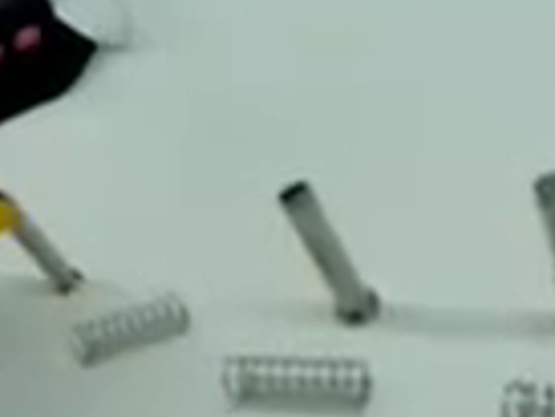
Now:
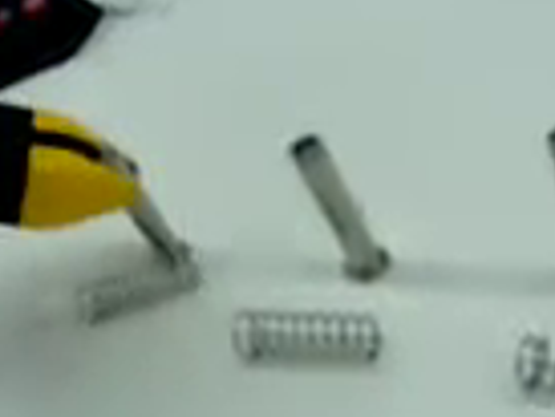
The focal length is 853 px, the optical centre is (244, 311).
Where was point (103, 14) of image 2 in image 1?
[95, 49]
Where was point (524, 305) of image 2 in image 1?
[512, 350]
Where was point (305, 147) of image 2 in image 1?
[294, 194]
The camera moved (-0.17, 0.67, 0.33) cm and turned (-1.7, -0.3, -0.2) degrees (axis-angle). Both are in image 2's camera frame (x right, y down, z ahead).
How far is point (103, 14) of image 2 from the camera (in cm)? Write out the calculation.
In image 1: (95, 49)
Lens distortion: too large to triangulate
Depth by eye: about 63.4 cm
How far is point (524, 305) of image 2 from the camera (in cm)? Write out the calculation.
In image 1: (512, 350)
Lens distortion: too large to triangulate
Depth by eye: about 25.6 cm
